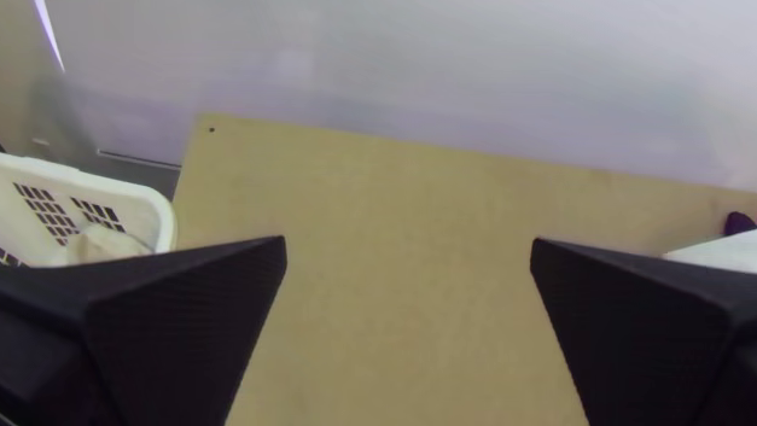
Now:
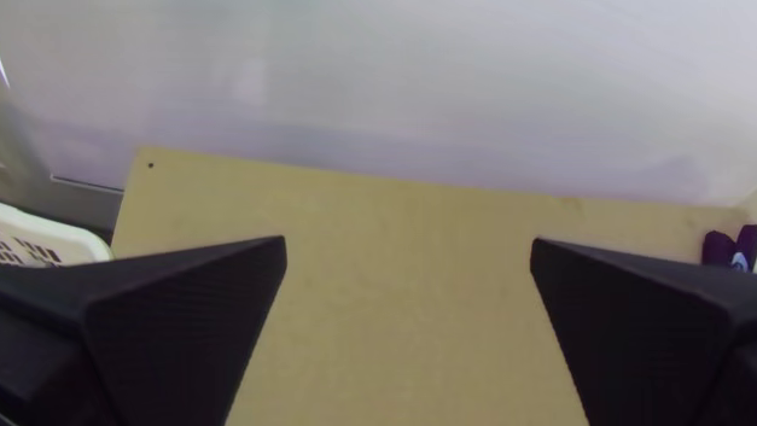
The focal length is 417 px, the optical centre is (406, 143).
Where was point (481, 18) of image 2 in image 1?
[517, 0]
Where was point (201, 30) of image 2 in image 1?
[258, 8]
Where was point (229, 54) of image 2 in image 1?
[285, 31]
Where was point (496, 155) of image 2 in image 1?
[530, 130]
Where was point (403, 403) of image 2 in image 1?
[442, 352]
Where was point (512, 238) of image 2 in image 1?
[544, 204]
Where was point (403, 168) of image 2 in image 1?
[443, 142]
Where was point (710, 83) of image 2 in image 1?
[731, 68]
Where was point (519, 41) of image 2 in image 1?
[552, 22]
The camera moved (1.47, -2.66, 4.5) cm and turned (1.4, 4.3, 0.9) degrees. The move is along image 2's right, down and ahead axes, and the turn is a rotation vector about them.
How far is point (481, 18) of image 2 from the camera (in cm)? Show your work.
In image 1: (517, 0)
Lens distortion: too large to triangulate
Depth ≈ 47.1 cm
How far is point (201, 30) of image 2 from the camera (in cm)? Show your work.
In image 1: (258, 8)
Lens distortion: too large to triangulate
Depth ≈ 45.7 cm
